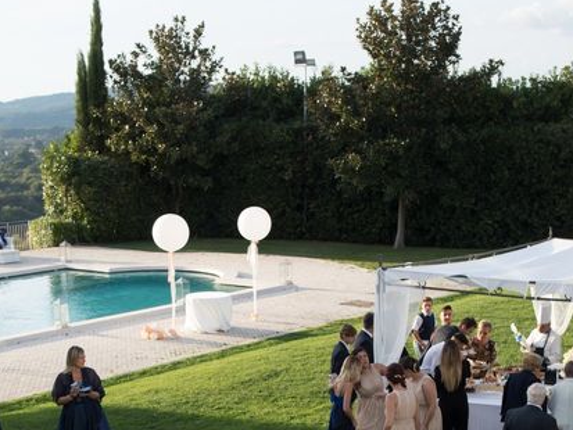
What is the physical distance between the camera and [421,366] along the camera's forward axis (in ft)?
38.4

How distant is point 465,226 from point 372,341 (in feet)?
68.9

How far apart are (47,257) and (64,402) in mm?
23490

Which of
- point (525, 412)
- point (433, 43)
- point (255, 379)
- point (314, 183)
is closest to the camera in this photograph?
point (525, 412)

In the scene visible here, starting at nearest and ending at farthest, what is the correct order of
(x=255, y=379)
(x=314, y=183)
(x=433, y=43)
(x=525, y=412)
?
(x=525, y=412) → (x=255, y=379) → (x=433, y=43) → (x=314, y=183)

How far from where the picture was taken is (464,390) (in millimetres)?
10819

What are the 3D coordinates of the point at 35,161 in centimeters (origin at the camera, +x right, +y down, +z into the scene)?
(-1619, -344, 6072)

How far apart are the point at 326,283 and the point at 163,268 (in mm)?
6328

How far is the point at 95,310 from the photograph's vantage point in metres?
25.5

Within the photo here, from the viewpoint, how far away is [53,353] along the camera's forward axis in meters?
18.6

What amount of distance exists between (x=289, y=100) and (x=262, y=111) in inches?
43.0

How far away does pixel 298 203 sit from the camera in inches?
1406

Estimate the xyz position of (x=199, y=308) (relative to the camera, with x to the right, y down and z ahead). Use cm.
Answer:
(-184, 197, 2010)

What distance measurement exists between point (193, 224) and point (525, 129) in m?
13.1

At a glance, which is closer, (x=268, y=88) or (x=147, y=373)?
(x=147, y=373)

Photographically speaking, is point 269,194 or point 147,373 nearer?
point 147,373

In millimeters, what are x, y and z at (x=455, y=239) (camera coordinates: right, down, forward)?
(5734, 817, 32692)

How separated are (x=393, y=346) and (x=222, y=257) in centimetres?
1922

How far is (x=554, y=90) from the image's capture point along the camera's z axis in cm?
3219

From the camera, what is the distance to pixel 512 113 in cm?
3253

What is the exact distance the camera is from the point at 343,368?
9.88 metres

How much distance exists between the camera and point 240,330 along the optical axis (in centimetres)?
2041

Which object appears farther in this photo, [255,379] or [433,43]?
[433,43]
